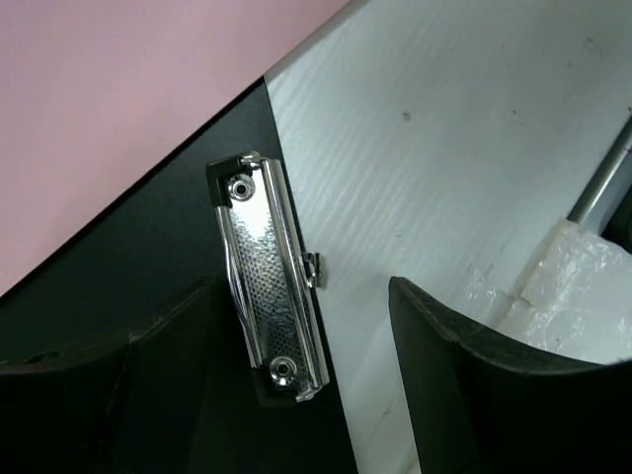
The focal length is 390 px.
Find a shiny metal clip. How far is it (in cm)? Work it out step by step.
Location: (269, 277)
Edges: (249, 153), (301, 401)
Size in the image = √((301 − 249)² + (401 − 153)²) = 253 px
Physical size ≈ 9.6 cm
Distance from the camera = focal length × physical size / size in the image = 390 × 9.6 / 253 = 14.8 cm
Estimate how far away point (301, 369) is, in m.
0.149
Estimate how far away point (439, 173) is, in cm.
14.8
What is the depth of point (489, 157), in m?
0.147
